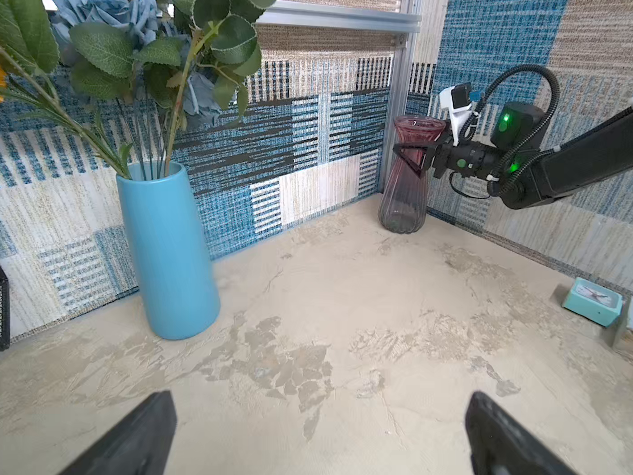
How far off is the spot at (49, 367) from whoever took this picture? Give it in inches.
I'd say 15.2 inches.

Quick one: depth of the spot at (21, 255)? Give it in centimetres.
The depth is 41.2 centimetres.

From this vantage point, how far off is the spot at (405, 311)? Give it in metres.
0.479 metres or so.

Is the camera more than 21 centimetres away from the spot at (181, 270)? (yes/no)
yes

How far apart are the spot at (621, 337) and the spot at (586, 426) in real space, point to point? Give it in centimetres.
I'd say 15.9 centimetres.

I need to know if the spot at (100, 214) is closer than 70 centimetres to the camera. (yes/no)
yes

